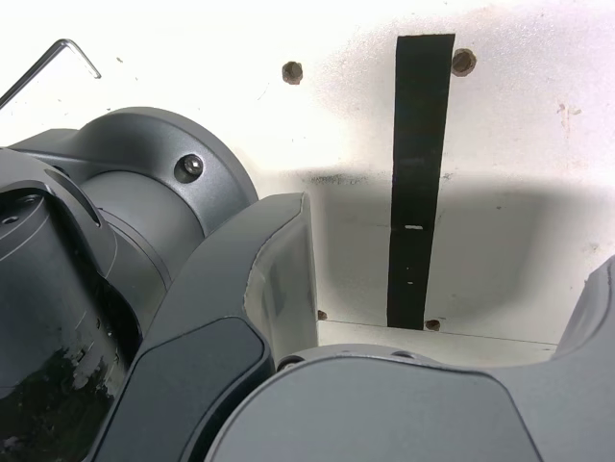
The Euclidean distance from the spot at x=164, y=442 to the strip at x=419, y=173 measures 139 millimeters.
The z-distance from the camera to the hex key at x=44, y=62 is 169 millimeters.
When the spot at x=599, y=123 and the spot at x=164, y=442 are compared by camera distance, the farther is the spot at x=599, y=123.
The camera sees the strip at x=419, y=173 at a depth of 162 millimeters.
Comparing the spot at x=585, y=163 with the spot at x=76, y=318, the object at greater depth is the spot at x=585, y=163.
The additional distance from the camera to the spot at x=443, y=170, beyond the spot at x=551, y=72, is 28 millimeters.
